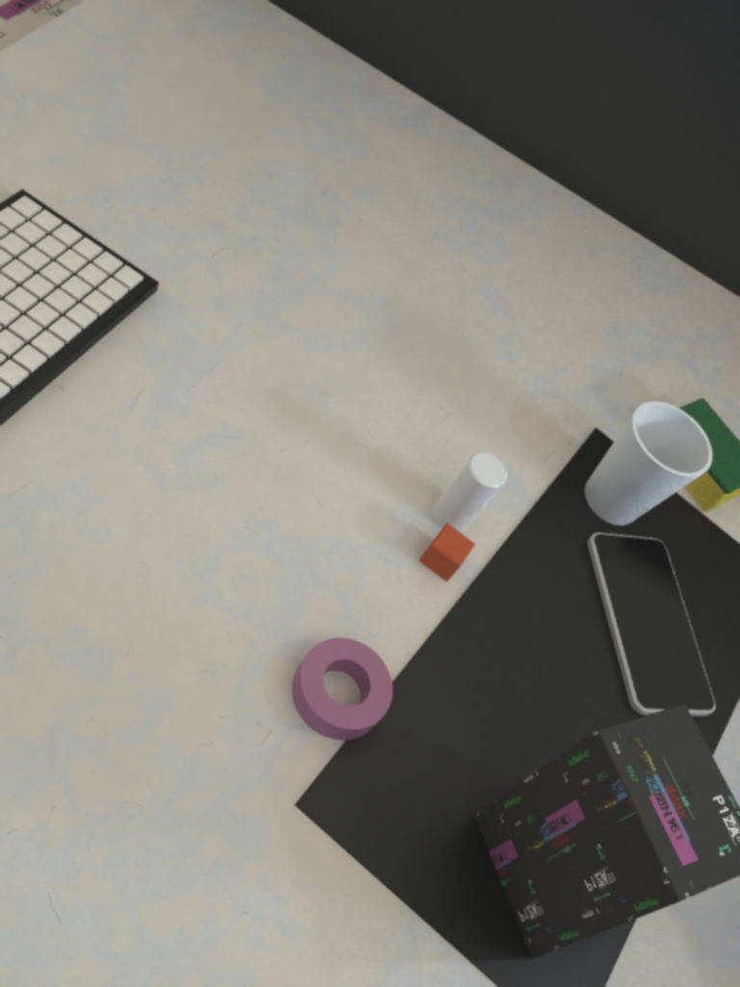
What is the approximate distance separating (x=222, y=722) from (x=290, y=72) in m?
0.69

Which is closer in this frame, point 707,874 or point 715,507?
point 707,874

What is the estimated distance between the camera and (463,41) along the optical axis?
1.02 metres

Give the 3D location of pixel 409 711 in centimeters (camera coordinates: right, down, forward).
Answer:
(2.6, 14.4, 67.0)

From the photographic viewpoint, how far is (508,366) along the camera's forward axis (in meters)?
0.90

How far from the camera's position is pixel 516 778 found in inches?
26.44

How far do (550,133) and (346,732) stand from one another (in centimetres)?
70.0

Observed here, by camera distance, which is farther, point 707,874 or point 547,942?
point 547,942

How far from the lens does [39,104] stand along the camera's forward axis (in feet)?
2.84

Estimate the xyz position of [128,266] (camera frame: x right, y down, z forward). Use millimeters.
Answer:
(-186, -175, 781)

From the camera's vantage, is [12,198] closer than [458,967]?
No

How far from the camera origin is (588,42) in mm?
975

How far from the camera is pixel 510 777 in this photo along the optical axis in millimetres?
670

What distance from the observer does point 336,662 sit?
65.5cm

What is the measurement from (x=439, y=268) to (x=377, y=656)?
0.42 metres

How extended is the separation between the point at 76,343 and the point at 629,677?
0.47m

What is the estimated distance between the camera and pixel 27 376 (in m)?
0.69
